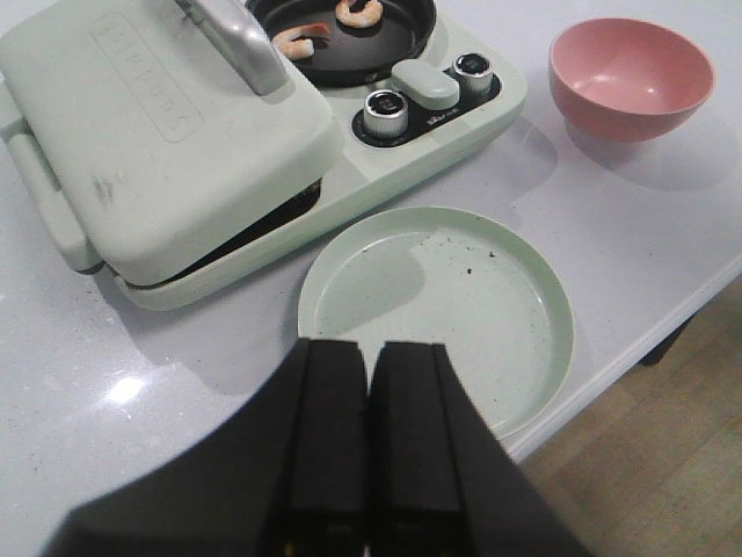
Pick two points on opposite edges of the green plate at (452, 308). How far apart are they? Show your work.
Physical size ~ 18.4 cm
Edge pixels: (324, 248), (570, 364)
Apparent size = sqrt((570 - 324)**2 + (364 - 248)**2) = 272 px
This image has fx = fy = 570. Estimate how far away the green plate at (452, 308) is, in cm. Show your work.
Depth = focal length * physical size / apparent size = 570 * 18.4 / 272 = 38.6 cm
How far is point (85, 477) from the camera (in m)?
0.34
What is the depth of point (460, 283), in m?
0.41
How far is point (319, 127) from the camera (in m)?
0.34
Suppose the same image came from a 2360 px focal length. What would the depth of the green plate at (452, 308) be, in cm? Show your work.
Depth = focal length * physical size / apparent size = 2360 * 18.4 / 272 = 159.6 cm
